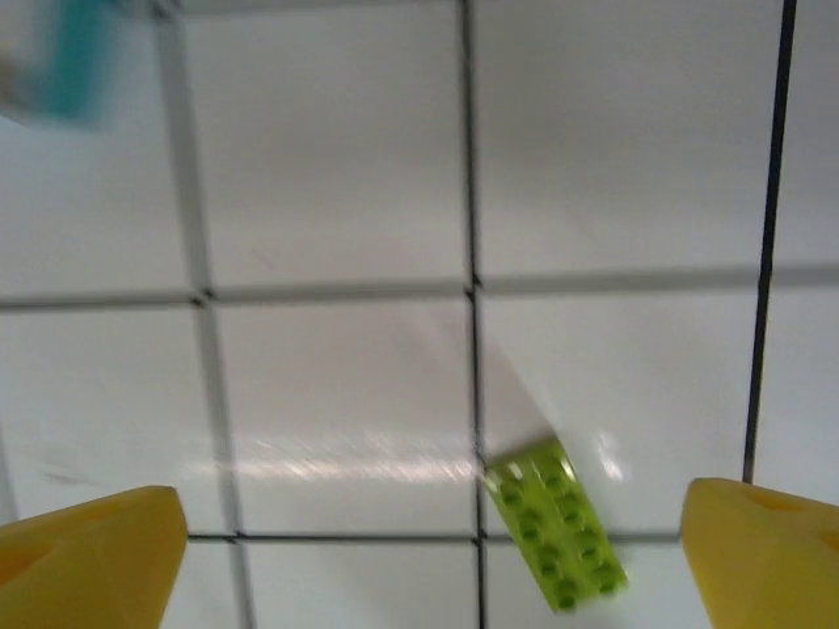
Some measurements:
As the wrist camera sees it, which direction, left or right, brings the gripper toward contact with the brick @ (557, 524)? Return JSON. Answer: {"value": "right"}
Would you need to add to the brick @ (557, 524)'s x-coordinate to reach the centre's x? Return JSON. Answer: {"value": "no"}
